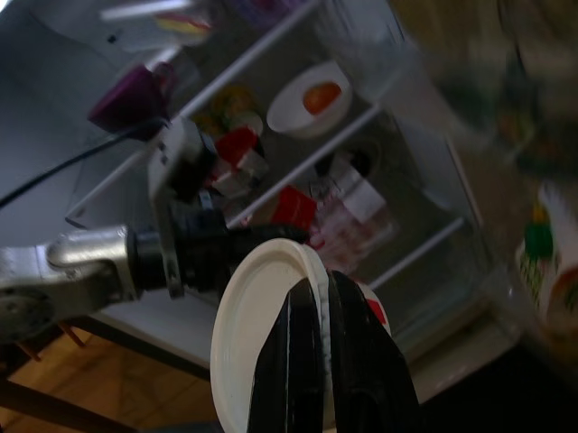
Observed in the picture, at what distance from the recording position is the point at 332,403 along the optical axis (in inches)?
2.88

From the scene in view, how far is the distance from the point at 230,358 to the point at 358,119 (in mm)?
449

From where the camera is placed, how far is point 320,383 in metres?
0.071

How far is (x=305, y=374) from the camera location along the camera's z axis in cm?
7.1

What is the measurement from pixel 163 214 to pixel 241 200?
341mm

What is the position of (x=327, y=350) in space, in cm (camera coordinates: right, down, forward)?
(0.8, 3.2, 8.3)

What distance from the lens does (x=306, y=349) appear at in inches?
3.00

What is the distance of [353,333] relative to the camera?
76mm

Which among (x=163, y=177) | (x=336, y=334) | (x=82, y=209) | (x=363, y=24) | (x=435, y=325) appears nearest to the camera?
(x=336, y=334)

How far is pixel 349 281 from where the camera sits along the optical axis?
9.5 centimetres

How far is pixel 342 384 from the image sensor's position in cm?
6.8

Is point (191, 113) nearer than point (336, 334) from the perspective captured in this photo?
No

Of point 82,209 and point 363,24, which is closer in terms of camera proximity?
point 363,24

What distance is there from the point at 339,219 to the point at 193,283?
1.248 ft

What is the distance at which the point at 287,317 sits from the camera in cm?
8.4

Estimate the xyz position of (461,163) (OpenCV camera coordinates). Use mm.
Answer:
(200, -57, 426)

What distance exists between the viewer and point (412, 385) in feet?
0.224

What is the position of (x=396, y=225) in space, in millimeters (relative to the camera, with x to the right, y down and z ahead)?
(180, 24, 616)

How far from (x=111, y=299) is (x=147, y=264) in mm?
41

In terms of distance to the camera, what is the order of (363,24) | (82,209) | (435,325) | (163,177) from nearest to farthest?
(163,177) → (363,24) → (82,209) → (435,325)

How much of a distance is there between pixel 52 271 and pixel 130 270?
0.174 feet

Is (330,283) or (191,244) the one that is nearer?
(330,283)

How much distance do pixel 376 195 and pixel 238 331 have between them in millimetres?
475
